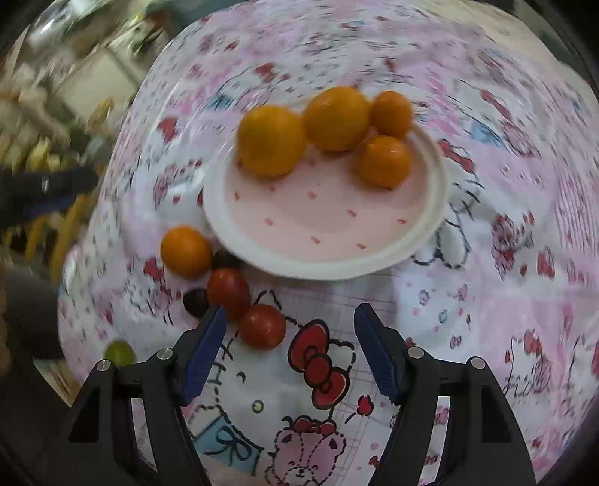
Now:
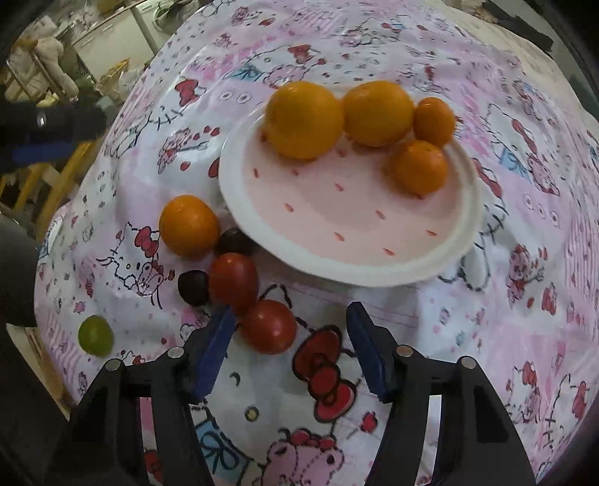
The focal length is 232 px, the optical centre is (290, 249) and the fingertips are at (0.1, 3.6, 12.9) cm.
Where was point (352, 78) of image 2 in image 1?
[314, 88]
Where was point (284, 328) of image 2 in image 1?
[273, 325]
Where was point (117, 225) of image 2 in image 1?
[127, 260]
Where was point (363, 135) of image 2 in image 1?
[326, 143]
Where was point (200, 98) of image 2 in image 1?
[181, 134]
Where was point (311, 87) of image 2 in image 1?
[272, 110]
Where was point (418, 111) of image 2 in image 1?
[376, 108]
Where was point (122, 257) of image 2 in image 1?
[135, 286]
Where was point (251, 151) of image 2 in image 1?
[230, 178]
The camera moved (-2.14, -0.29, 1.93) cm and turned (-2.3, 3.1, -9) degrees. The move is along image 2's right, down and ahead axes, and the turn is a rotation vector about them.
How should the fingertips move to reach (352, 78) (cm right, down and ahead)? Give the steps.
Match in image 1: (314, 88)
Lens distortion: too large to triangulate
Depth by eye ~ 19.3 cm
Right of the camera ~ 6.7 cm
Down from the camera ~ -18.5 cm
From the fingertips = (right, down, depth) - fingertips = (6.7, -18.5, 19.3) - (0.1, 3.6, 12.9) = (6.6, -22.1, 6.4) cm
Would the fingertips close on that exact spot? no
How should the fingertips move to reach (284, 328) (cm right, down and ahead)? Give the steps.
Match in image 1: (273, 325)
Lens distortion: small
Without the rotation = (273, 325) rotated by (2.3, -3.1, 9) degrees = (250, 311)
Shift in x = 250 - 284 = -34 px
Pixels from centre = 250 - 290 = -40 px
Depth = (focal length * move right - pixels from centre * move ahead) / shift = (232 * (-2.14) - (-40) * 1.93) / (-34) = (-496.48 - (-77.2)) / (-34) = -419.28 / (-34) = 12.3 cm
Right of the camera ~ -0.3 cm
Down from the camera ~ 4.4 cm
From the fingertips = (right, down, depth) - fingertips = (-0.3, 4.4, 12.3) - (0.1, 3.6, 12.9) = (-0.4, 0.8, -0.6) cm
Would the fingertips close on that exact spot? yes
